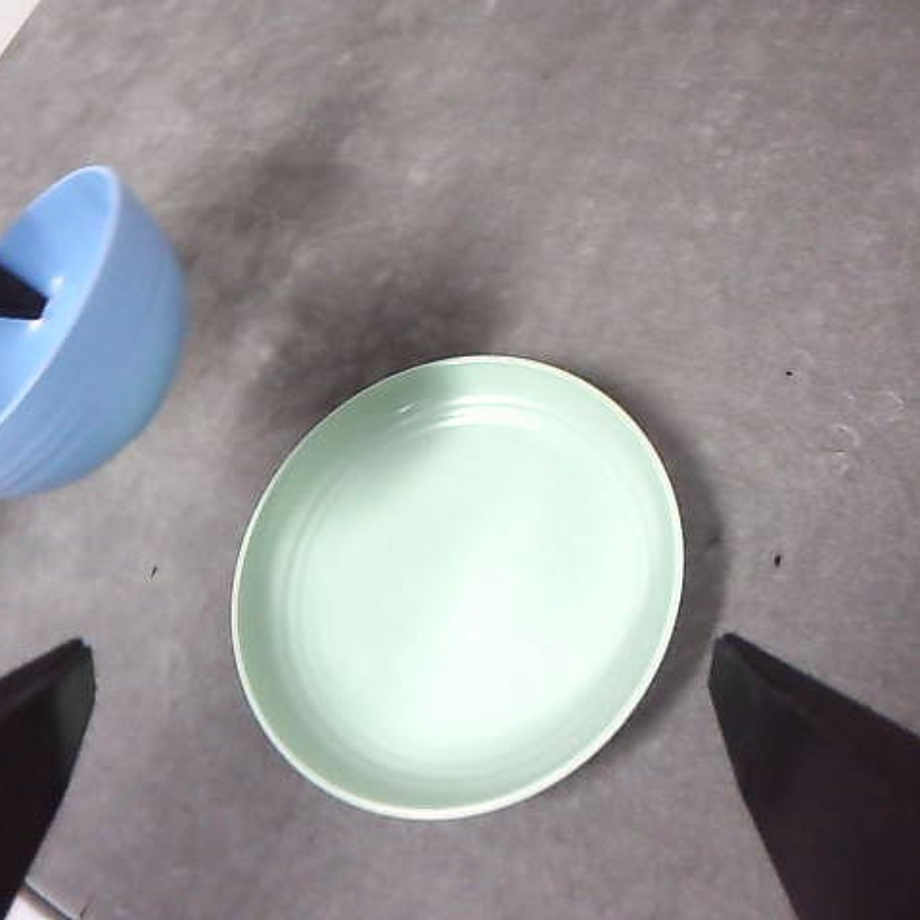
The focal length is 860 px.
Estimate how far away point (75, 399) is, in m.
0.29
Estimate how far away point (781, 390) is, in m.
0.36
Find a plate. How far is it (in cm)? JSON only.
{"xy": [457, 585], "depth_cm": 37.3}
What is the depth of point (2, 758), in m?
0.10
